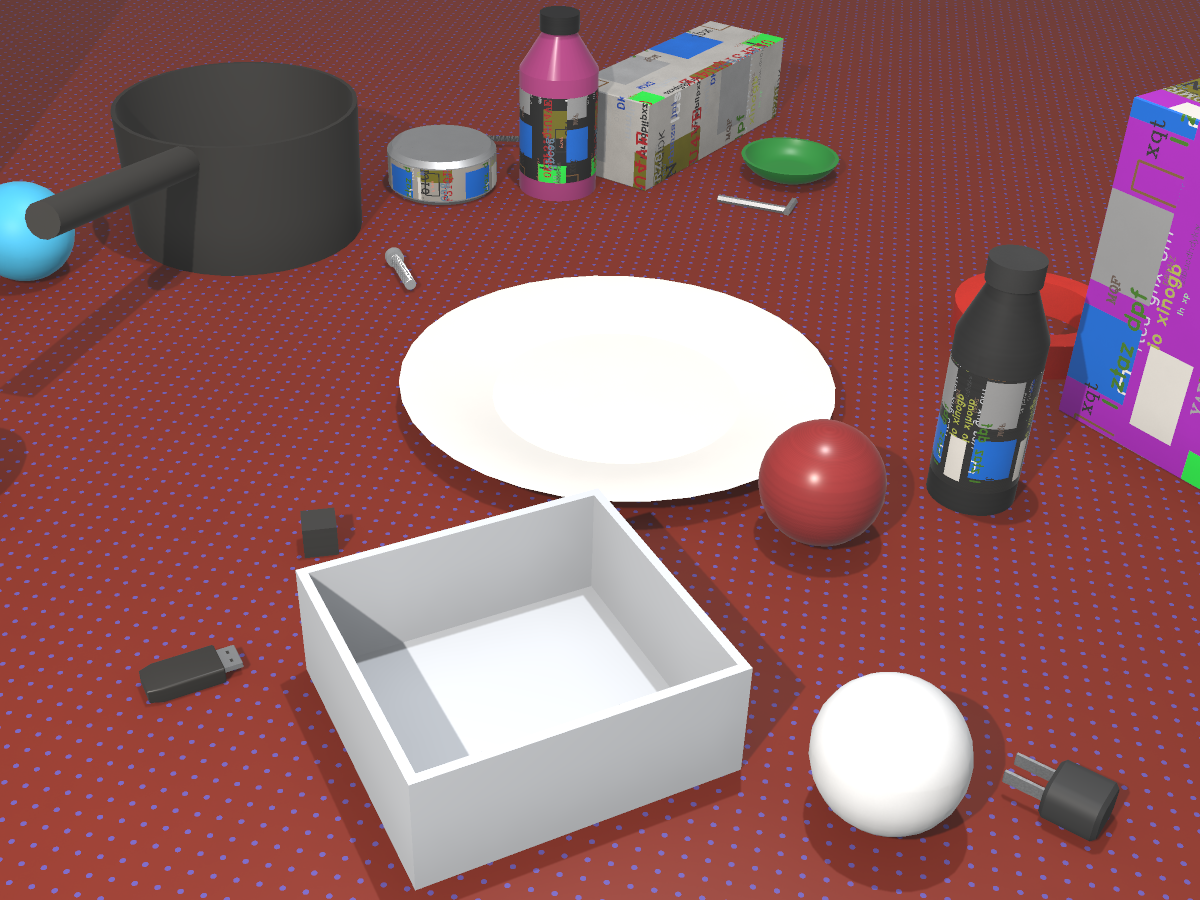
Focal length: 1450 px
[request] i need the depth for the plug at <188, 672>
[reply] 662 mm
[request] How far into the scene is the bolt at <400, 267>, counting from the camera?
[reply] 1004 mm
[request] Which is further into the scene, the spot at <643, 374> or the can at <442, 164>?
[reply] the can at <442, 164>
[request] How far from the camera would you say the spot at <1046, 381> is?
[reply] 918 mm
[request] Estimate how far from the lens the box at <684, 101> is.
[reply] 1149 mm
